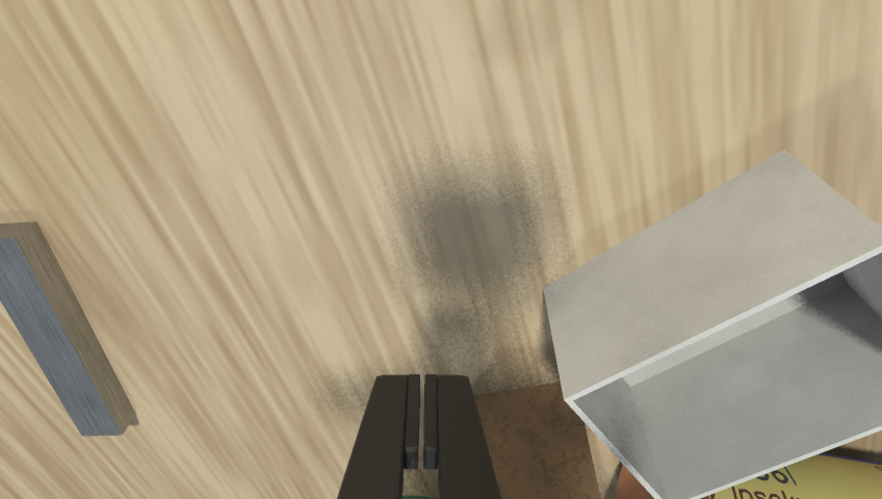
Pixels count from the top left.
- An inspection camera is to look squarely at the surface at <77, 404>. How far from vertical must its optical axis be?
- 0°.
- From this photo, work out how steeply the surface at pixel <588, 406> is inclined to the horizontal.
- 90°.
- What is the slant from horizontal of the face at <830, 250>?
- 90°.
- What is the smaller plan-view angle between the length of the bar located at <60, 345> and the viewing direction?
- 9°.
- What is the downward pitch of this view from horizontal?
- 58°.
